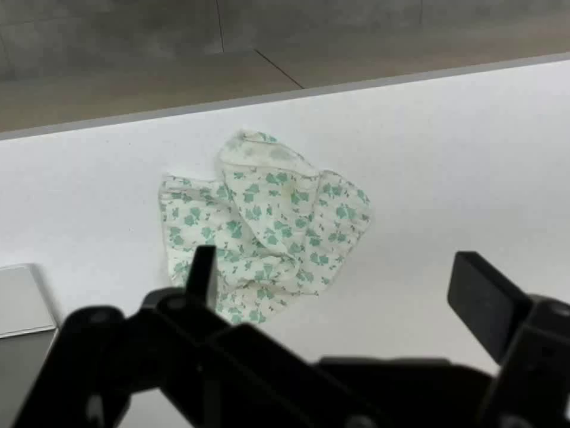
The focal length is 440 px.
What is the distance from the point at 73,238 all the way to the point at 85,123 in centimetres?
14.3

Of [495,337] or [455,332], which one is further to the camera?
[455,332]

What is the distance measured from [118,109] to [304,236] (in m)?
0.281

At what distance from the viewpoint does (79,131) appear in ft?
1.517

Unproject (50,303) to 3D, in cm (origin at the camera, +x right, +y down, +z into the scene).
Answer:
(-30.7, 11.7, 55.0)

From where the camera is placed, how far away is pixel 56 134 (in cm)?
46.0

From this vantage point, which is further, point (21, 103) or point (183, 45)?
point (183, 45)

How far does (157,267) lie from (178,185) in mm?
118

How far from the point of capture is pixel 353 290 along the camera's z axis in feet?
2.088

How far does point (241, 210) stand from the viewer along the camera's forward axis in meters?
0.539

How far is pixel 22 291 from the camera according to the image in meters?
0.514

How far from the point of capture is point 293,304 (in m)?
0.626

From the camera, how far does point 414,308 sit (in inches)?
26.49

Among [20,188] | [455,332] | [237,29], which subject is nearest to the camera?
[20,188]

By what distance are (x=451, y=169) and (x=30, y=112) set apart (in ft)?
1.775

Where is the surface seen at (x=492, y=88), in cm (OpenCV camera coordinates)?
(24.5, -14.8, 53.6)

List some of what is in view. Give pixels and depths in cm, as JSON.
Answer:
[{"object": "counter", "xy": [466, 167], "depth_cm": 57.9}, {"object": "towel", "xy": [270, 205], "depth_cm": 54.2}]

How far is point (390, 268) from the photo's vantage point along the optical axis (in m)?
0.630
